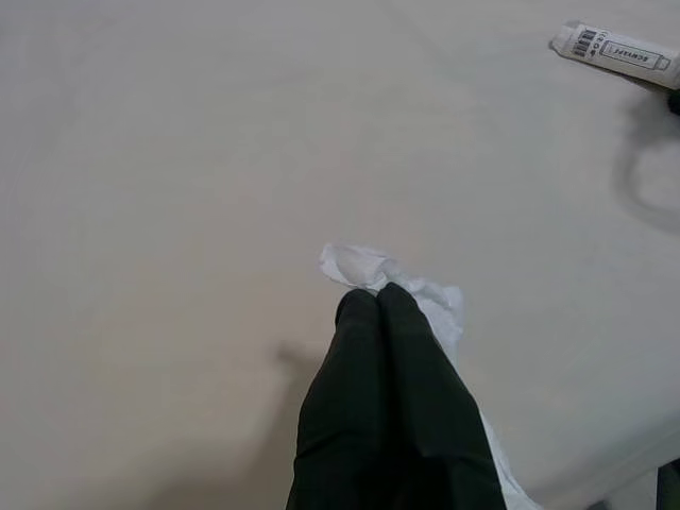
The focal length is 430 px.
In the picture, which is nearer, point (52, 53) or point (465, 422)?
point (465, 422)

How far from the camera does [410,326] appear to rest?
7.8 cm

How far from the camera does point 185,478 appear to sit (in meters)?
0.14

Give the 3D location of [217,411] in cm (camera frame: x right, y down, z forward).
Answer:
(-4.6, 5.7, 15.7)

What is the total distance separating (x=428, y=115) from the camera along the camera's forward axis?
249 mm

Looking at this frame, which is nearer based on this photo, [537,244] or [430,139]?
[537,244]

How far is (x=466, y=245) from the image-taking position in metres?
0.20

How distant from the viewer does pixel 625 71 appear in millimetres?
272

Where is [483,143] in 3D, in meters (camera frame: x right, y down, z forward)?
(0.076, -0.060, 0.235)

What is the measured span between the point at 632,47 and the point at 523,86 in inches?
3.51

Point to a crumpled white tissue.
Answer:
(425, 298)

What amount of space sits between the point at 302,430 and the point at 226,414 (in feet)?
0.34

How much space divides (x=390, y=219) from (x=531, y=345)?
82mm

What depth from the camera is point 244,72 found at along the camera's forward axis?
0.896 ft

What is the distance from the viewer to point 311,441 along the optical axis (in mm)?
62

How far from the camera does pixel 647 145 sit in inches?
9.26

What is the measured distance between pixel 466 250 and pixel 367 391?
0.471 ft

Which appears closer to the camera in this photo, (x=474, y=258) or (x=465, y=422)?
(x=465, y=422)
